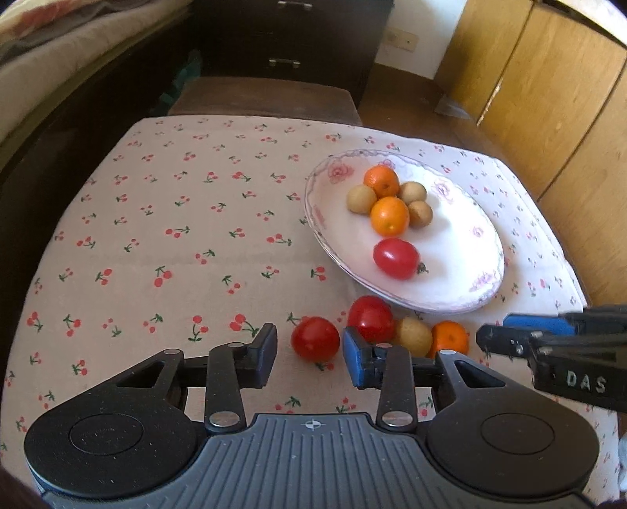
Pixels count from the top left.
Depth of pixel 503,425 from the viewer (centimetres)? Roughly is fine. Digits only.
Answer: 5
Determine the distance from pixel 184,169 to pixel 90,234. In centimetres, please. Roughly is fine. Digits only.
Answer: 11
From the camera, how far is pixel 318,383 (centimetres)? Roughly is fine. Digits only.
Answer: 17
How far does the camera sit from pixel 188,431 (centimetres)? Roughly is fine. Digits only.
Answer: 5
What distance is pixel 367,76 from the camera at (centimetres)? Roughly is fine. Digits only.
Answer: 80
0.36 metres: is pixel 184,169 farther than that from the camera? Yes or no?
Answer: no
